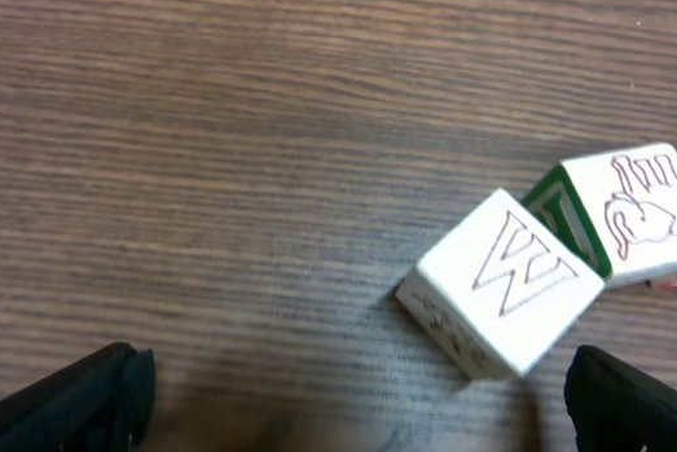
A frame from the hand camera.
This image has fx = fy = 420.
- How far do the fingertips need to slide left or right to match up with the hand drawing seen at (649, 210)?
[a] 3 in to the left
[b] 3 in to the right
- b
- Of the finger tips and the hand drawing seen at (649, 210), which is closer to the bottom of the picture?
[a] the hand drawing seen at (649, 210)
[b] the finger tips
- b
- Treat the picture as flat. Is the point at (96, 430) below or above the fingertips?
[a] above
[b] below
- b
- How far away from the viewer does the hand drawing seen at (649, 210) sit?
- 4 in.
